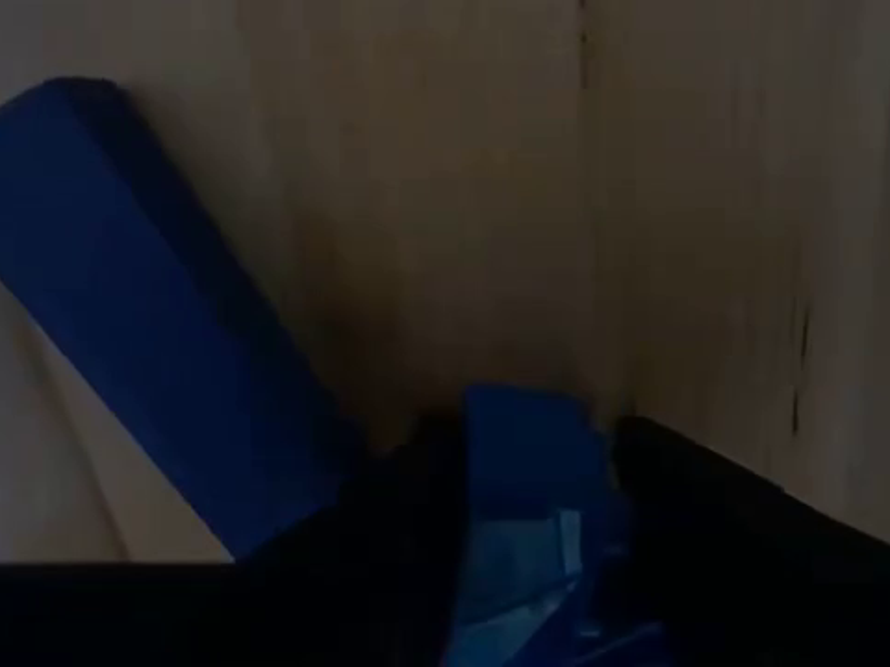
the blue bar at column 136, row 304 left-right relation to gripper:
left
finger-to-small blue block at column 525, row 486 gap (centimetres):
2.6
